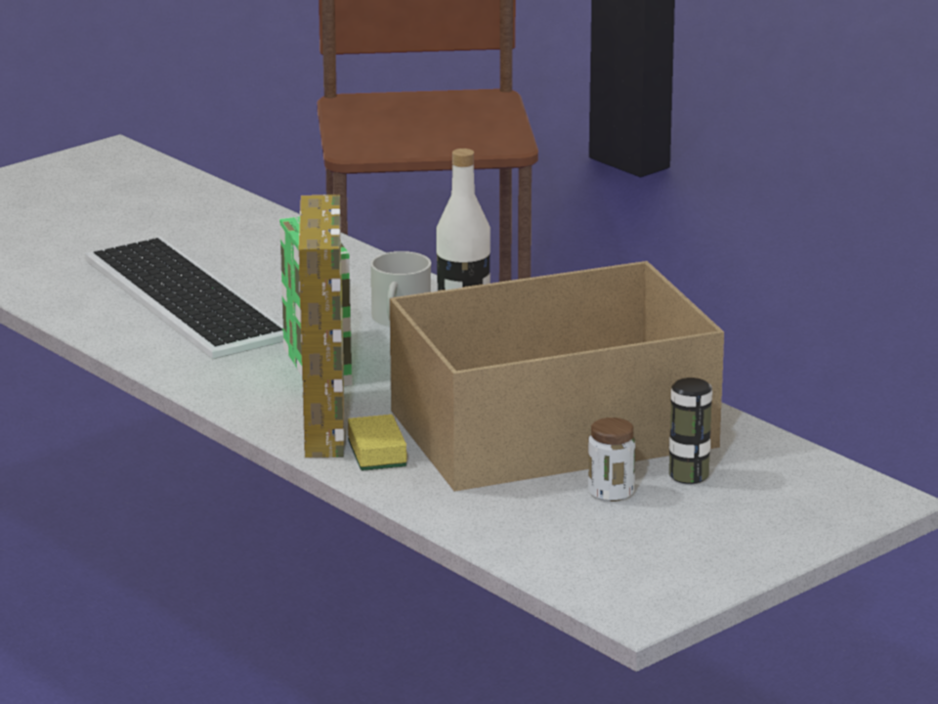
Could you estimate how far the mug at x=397, y=281 is from the camera?

Approx. 4.26 m.

Measure the mug at x=397, y=281 to the box at x=321, y=326, straight line.

Approx. 0.46 m.

please estimate depth for the can at x=690, y=430

Approx. 3.79 m.

Is it more than 2 m from the camera to the box at x=321, y=326? Reply YES or NO.

YES.

From this vantage point, how far off is the jar at x=612, y=460?

Approx. 3.75 m.

What's the straight distance from the jar at x=612, y=460 over to the can at x=690, y=430?

Approx. 0.12 m.

